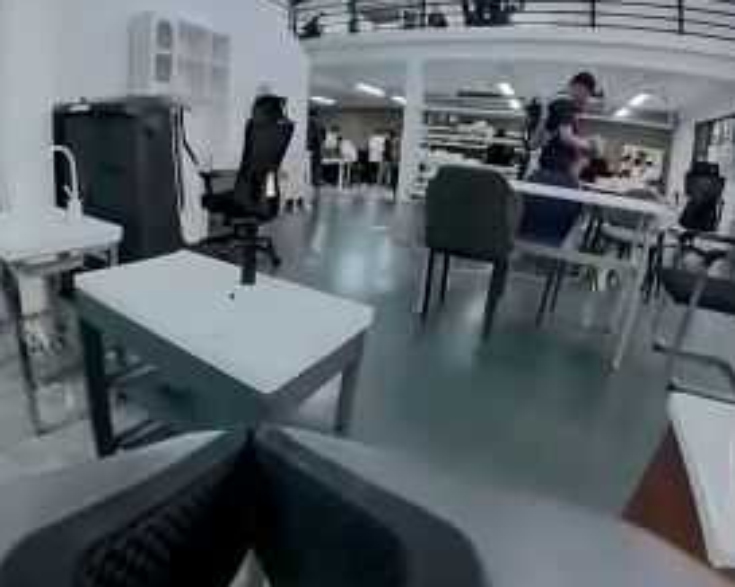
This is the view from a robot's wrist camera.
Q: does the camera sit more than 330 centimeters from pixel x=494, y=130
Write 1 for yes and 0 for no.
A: 1
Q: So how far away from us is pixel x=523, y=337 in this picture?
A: 207 centimeters.
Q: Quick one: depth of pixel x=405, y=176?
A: 630 centimeters.
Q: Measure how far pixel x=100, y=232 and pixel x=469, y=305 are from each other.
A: 195 centimeters.
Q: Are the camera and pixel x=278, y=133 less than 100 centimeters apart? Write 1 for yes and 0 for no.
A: 0
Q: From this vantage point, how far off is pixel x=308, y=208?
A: 483 centimeters.
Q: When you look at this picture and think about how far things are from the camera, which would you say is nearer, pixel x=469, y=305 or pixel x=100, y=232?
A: Pixel x=100, y=232.
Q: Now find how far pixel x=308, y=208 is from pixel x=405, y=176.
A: 213 centimeters.
